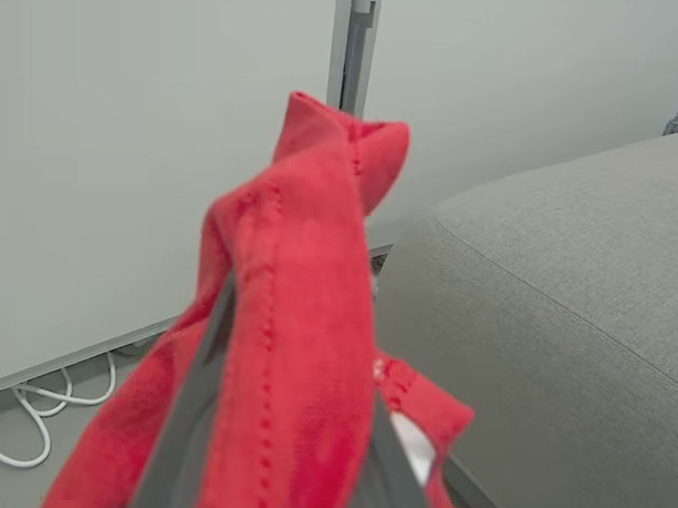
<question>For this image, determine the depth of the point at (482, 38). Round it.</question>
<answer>Roughly 88 centimeters.</answer>
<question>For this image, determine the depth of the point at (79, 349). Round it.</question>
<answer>Roughly 71 centimeters.</answer>
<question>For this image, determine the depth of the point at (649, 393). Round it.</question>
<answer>Roughly 42 centimeters.</answer>
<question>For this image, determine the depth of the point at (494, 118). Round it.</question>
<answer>Roughly 100 centimeters.</answer>
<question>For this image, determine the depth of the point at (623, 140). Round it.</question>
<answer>Roughly 133 centimeters.</answer>
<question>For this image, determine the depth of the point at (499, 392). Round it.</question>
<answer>Roughly 51 centimeters.</answer>
